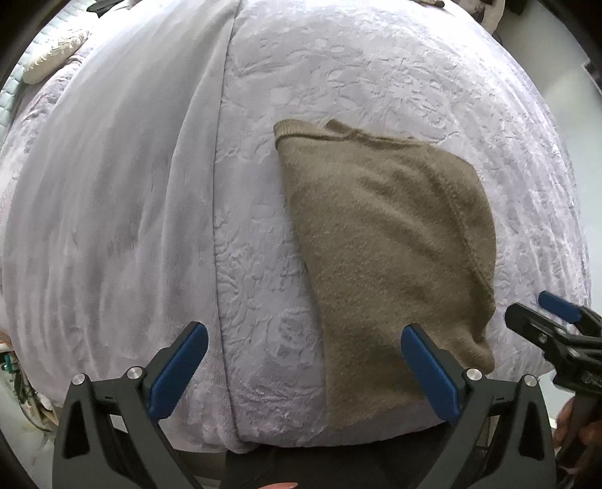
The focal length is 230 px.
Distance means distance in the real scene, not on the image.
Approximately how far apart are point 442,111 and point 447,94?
2.27 inches

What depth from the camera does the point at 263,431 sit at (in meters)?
0.197

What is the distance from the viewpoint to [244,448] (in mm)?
196

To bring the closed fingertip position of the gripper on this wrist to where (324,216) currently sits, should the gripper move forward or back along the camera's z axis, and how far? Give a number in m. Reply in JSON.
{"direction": "forward", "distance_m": 0.058}

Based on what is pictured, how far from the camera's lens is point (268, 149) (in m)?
0.242

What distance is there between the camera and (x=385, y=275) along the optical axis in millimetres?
183

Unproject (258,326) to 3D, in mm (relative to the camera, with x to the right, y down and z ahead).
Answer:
(-41, 66, 215)

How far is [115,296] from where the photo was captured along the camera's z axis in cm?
20.6

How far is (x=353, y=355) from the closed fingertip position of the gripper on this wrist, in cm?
7.5

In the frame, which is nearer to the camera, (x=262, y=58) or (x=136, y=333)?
(x=136, y=333)

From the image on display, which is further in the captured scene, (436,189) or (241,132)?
(241,132)

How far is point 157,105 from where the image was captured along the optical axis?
0.772ft

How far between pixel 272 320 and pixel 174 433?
198 millimetres

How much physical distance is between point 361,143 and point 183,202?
202 millimetres

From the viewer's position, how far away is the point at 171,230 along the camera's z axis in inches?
8.63

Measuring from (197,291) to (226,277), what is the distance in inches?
1.31

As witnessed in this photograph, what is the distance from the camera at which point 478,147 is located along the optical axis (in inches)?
10.28

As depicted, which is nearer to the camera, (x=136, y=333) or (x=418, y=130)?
(x=136, y=333)

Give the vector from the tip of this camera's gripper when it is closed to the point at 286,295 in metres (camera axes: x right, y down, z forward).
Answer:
(-0.014, 0.002, 0.089)

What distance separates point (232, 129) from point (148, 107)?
154 mm

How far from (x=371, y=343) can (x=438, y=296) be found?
7.7 centimetres

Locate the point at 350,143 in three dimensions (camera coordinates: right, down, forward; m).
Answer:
(0.053, -0.122, 0.227)

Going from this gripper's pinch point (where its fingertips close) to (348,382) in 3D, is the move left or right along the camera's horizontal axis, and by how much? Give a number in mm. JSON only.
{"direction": "right", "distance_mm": 40}

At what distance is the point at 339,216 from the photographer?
189 mm

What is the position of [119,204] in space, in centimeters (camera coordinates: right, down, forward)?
(-22.5, -6.5, 22.0)
